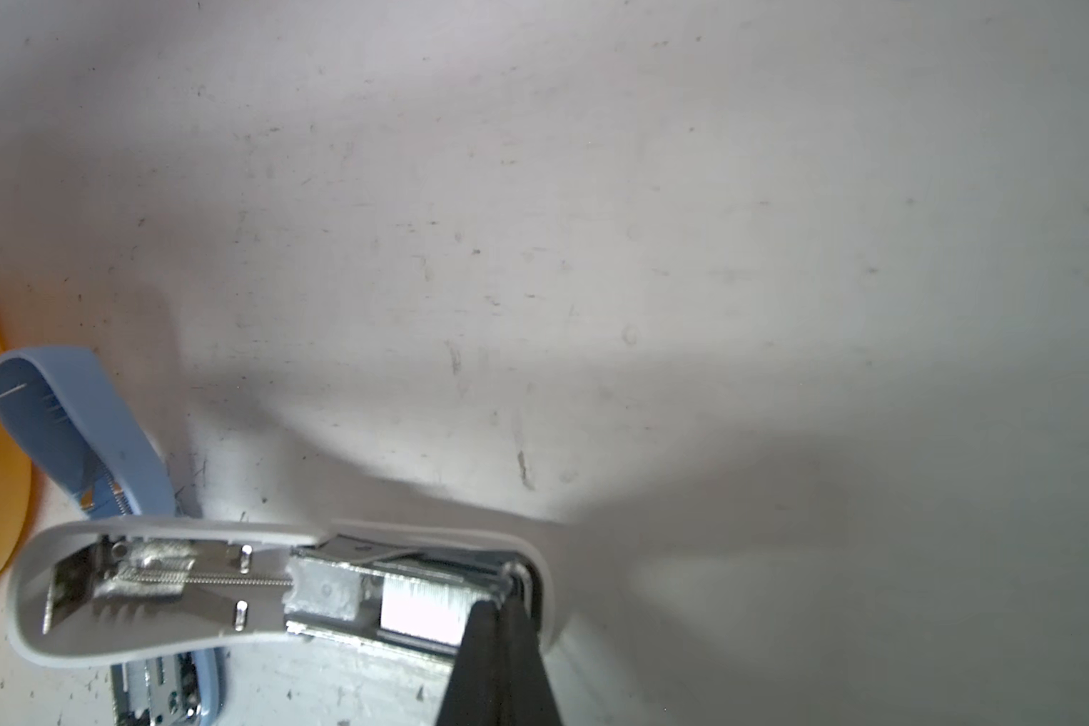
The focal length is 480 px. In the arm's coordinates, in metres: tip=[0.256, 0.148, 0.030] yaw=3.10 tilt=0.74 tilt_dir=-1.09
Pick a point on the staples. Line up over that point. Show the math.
Staples: at (421, 607)
Spot straight below the gripper: (520, 599)
Gap right in the picture ≈ -0.018 m
Gap up in the picture ≈ -0.001 m
Picture right, in the arm's axes = (cos(yaw), sin(yaw)) = (cos(3.10), sin(3.10)) = (-0.999, 0.042)
Picture up, in the arm's axes = (-sin(yaw), cos(yaw)) = (-0.042, -0.999)
Move = gap right * picture right + gap up * picture up = -0.018 * (-0.999, 0.042) + (-0.001) * (-0.042, -0.999) = (0.018, 0.000) m
New position = tip + move = (0.256, 0.148) + (0.018, 0.000) = (0.274, 0.148) m
Distance to move = sqrt(0.018^2 + 0.000^2) = 0.018 m
Already lined up (within 0.02 m)? 0.018 < 0.02, so yes
